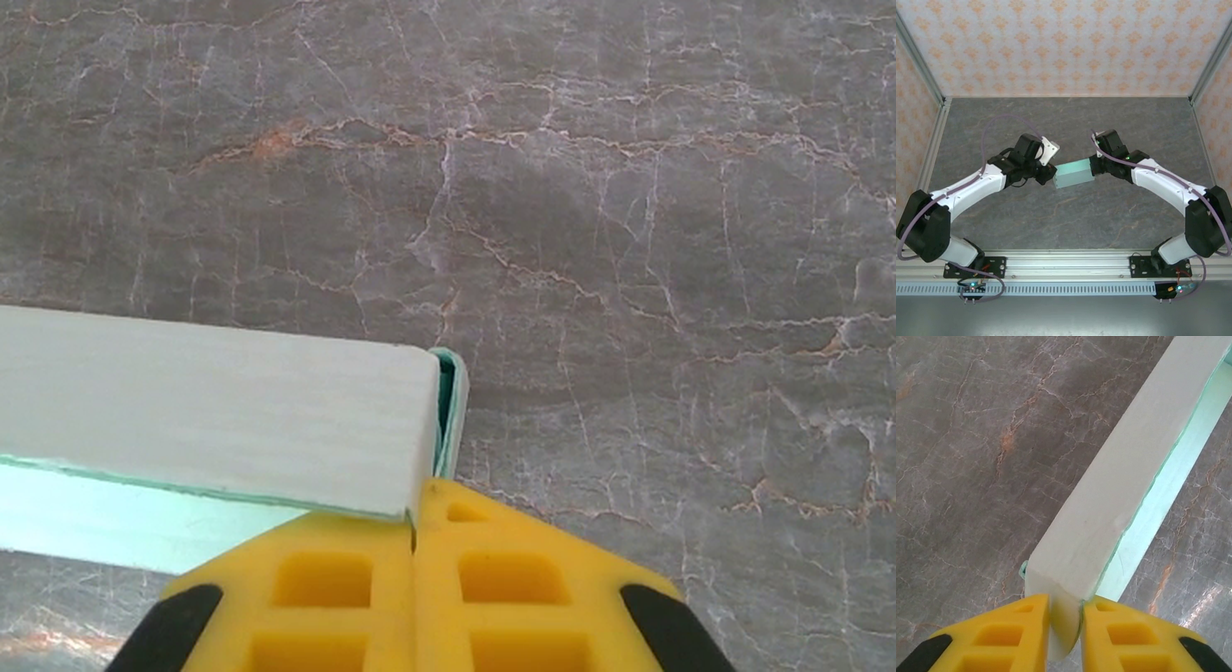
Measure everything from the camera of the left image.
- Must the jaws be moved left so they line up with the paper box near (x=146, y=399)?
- yep
